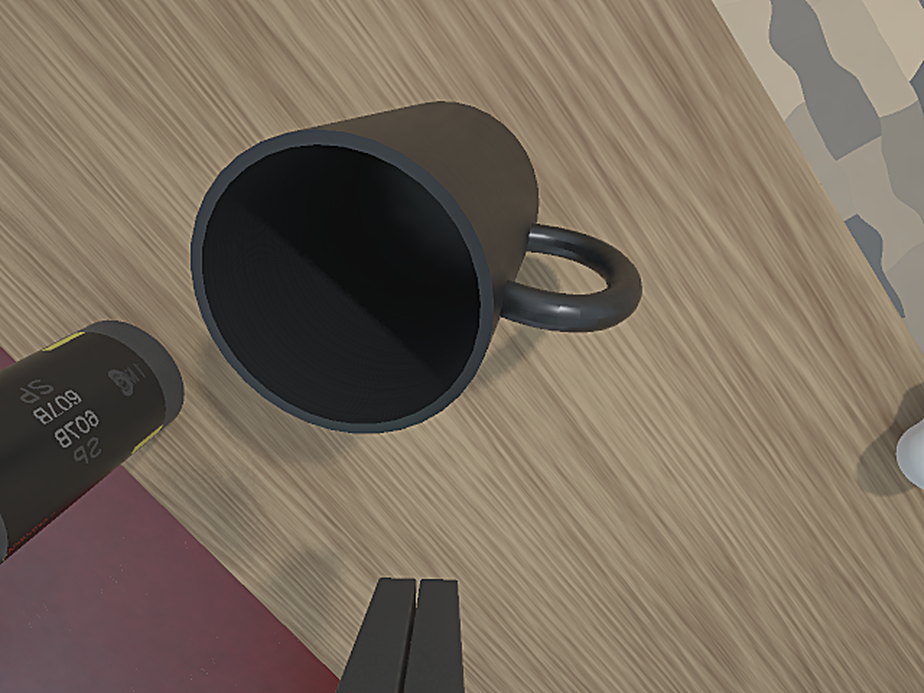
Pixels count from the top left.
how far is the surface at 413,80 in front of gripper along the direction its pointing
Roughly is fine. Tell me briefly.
9 cm ahead.
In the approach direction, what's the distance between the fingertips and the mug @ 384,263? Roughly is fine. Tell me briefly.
11 cm or so.
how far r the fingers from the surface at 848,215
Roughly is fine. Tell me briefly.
The surface at 848,215 is 19 cm away.
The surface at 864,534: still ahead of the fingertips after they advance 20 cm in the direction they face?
No.
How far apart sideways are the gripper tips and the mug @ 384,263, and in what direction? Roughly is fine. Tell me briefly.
2 cm to the left to line up with the mug @ 384,263.
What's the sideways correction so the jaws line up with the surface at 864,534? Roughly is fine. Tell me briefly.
18 cm to the right, more or less.
